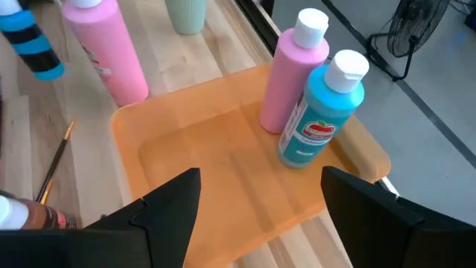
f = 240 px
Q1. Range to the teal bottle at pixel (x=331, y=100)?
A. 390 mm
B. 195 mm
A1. B.

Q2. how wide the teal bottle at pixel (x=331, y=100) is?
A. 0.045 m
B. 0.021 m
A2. A.

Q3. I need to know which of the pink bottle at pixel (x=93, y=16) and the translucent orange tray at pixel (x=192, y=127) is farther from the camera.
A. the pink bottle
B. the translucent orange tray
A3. B.

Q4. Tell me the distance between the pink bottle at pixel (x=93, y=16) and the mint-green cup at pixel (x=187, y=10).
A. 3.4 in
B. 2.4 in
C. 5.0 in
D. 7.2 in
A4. D.

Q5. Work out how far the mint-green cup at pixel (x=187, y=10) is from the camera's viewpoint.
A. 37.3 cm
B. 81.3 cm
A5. A.

